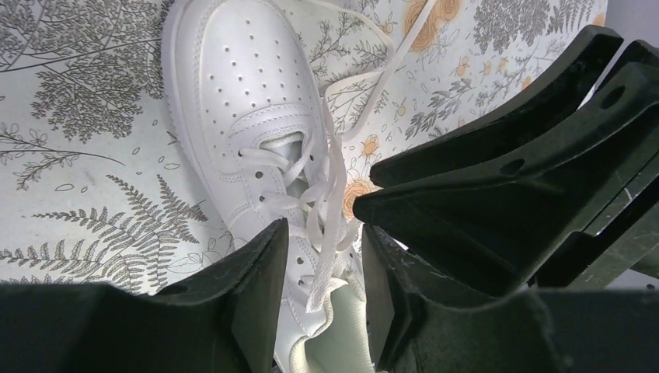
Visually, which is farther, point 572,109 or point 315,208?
point 315,208

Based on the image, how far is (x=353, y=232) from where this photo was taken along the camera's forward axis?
0.207 meters

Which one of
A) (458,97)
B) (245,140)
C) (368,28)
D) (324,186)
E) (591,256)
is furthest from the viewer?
(458,97)

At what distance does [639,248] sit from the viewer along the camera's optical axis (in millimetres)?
109

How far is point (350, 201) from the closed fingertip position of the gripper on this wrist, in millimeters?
179

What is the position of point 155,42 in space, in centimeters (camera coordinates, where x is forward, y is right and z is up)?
(19.7, -10.5, 8.8)

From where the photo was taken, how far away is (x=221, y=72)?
0.172m

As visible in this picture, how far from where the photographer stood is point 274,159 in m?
0.181

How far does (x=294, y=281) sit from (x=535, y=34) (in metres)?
0.423

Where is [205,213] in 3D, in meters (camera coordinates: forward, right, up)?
(0.249, -0.094, -0.017)

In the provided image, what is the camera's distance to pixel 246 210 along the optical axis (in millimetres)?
193

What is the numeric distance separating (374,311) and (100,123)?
19.1 cm

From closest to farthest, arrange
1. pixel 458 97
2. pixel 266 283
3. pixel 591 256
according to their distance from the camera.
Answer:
1. pixel 266 283
2. pixel 591 256
3. pixel 458 97

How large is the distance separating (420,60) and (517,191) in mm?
230

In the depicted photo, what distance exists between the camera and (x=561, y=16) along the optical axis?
1.396 ft

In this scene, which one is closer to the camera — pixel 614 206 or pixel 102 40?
pixel 614 206

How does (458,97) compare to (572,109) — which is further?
(458,97)

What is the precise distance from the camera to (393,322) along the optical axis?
0.075m

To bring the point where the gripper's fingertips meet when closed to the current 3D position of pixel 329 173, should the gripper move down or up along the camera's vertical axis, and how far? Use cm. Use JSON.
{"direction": "up", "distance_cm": 2.9}

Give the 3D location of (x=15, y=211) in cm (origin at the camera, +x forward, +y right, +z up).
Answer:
(18.7, -17.8, -1.2)

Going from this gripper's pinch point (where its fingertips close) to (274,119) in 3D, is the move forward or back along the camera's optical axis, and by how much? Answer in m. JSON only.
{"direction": "forward", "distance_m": 0.033}

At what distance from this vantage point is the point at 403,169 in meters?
0.189

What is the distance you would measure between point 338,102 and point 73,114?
0.598 ft

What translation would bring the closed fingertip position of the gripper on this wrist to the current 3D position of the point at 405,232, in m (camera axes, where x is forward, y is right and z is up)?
(0.013, 0.038, -0.002)

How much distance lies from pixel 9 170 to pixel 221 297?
194mm

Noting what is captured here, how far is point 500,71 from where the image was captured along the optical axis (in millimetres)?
391

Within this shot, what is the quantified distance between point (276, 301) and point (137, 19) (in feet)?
0.593
